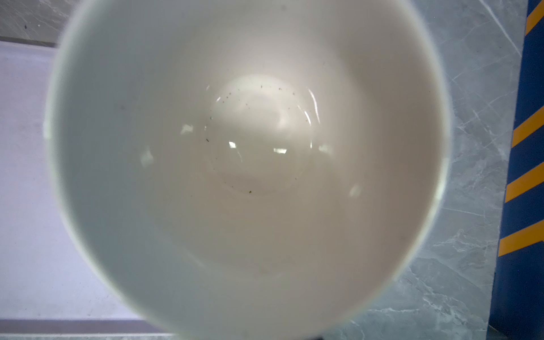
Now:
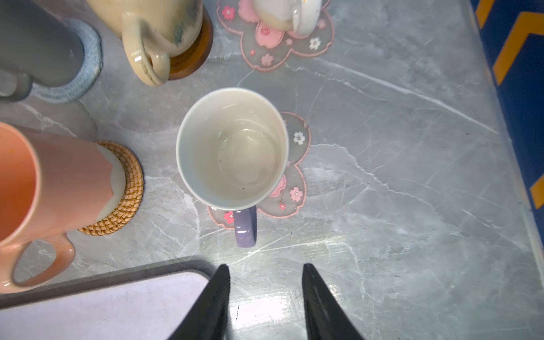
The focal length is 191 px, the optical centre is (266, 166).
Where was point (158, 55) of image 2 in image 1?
out of view
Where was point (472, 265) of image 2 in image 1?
[463, 157]
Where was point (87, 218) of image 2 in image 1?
out of view
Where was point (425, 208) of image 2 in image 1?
[446, 98]
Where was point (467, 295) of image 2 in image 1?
[451, 180]
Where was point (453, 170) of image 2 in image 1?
[478, 74]
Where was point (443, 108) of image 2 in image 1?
[491, 16]
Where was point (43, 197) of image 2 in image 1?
out of view
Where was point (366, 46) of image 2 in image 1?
out of view
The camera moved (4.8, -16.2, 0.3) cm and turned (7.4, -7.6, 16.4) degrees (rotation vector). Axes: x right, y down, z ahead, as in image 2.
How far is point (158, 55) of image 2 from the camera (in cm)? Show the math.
Match in image 1: out of view, so can't triangulate
Estimated depth ≈ 19.2 cm
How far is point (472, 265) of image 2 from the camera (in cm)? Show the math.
Match in image 1: (463, 157)
Lens distortion: small, but non-square pixels can throw off triangulation
Estimated depth ≈ 21.5 cm
